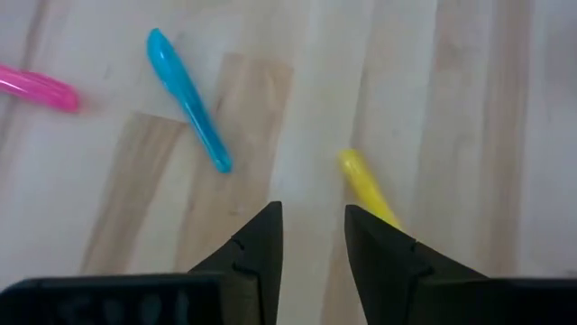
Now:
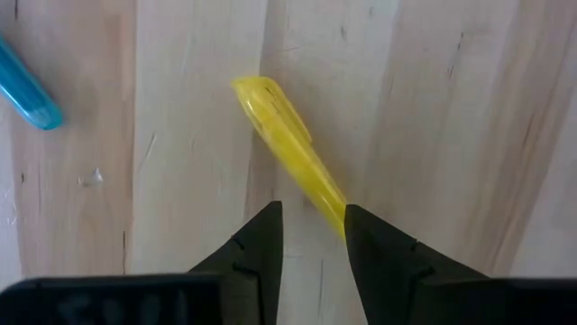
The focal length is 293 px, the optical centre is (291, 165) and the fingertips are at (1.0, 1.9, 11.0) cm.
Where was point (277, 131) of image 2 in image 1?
[362, 182]
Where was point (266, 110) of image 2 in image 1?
[358, 170]
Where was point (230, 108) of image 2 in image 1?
[331, 172]
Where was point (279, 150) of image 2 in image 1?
[363, 194]
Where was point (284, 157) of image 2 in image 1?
[366, 199]
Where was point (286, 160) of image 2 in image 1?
[368, 202]
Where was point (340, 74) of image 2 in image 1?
[394, 152]
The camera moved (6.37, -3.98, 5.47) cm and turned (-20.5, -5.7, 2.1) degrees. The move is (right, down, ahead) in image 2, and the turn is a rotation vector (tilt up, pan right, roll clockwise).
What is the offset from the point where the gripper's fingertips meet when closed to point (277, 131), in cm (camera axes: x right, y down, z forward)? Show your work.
In image 1: (362, 182)
Lens distortion: small
With the camera's turn undone = (362, 182) rotated by (20.5, 5.7, -2.1) degrees = (397, 70)
Disparity in x = 397 - 277 = 120 px
Pixels from centre = 397 - 291 = 106 px
Depth = (focal length * move right - pixels from centre * move ahead) / disparity = (293 * 6.37 - 106 * 5.47) / 120 = (1866.41 - 579.82) / 120 = 1286.59 / 120 = 10.7 cm
Right of the camera = (x - centre x) * depth / focal length = (277 - 291) * 10.7 / 293 = -0.5 cm
Down from the camera = (y - centre y) * depth / focal length = (131 - 165) * 10.7 / 293 = -1.2 cm
From the fingertips = (right, down, depth) - fingertips = (-0.5, -1.2, 10.7) - (1.0, 1.9, 11.0) = (-1.5, -3.1, -0.3) cm
If I closed now, would that point be between the fingertips? no
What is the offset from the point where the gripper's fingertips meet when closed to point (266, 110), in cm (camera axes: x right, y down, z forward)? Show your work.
In image 1: (358, 170)
Lens distortion: small
With the camera's turn undone = (358, 170) rotated by (20.5, 5.7, -2.1) degrees = (393, 56)
Disparity in x = 393 - 266 = 127 px
Pixels from centre = 393 - 291 = 102 px
Depth = (focal length * move right - pixels from centre * move ahead) / disparity = (293 * 6.37 - 102 * 5.47) / 127 = (1866.41 - 557.94) / 127 = 1308.47 / 127 = 10.3 cm
Right of the camera = (x - centre x) * depth / focal length = (266 - 291) * 10.3 / 293 = -0.9 cm
Down from the camera = (y - centre y) * depth / focal length = (110 - 165) * 10.3 / 293 = -1.9 cm
From the fingertips = (right, down, depth) - fingertips = (-0.9, -1.9, 10.3) - (1.0, 1.9, 11.0) = (-1.9, -3.8, -0.7) cm
If I closed now, would that point be between the fingertips? no
